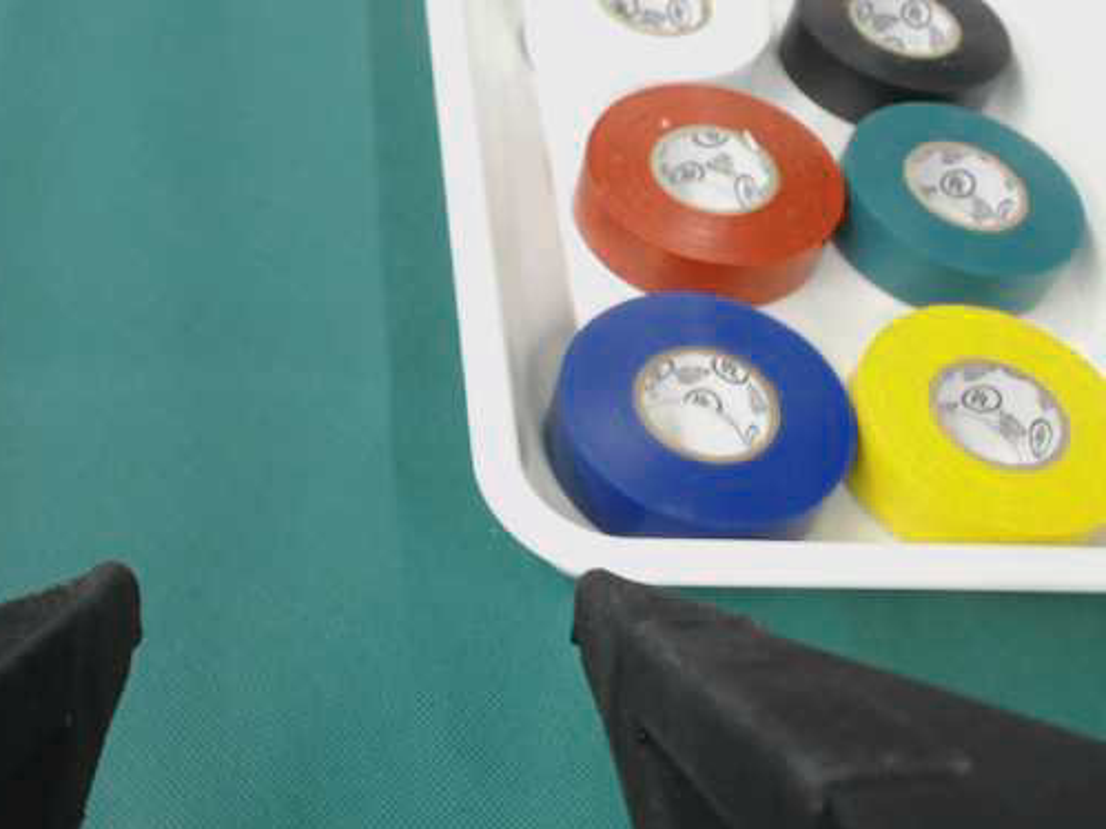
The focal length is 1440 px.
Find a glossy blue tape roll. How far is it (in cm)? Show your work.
Pixel: (699, 422)
Edge pixels: (551, 411), (854, 420)
Size in the image = sqrt((854 - 551)^2 + (420 - 411)^2) = 303 px
Actual size: about 7.7 cm
Depth = focal length * actual size / size in the image = 1440 * 7.7 / 303 = 36.6 cm
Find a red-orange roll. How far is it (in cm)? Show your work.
Pixel: (710, 193)
Edge pixels: (581, 178), (843, 207)
Size in the image = sqrt((843 - 581)^2 + (207 - 178)^2) = 264 px
Actual size: about 7.4 cm
Depth = focal length * actual size / size in the image = 1440 * 7.4 / 264 = 40.4 cm
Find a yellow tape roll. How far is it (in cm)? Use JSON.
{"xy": [980, 411], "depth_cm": 38.4}
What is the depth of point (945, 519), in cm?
35.1
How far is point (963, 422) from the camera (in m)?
0.381
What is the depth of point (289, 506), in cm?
35.3
